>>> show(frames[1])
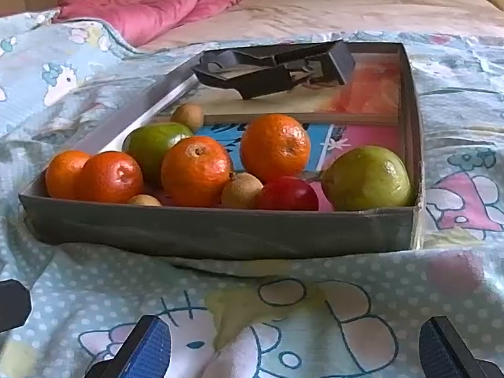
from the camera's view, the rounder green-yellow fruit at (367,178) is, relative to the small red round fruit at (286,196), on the right.
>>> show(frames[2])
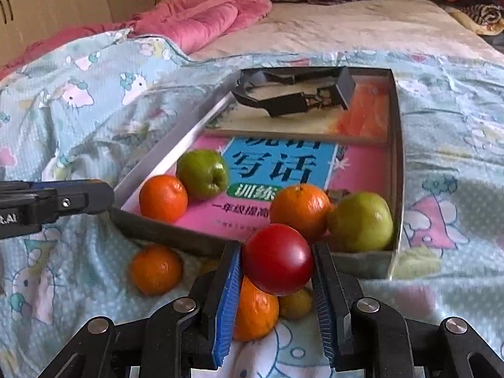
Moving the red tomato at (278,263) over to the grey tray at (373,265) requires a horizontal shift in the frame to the right.
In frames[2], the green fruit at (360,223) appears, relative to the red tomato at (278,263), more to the right.
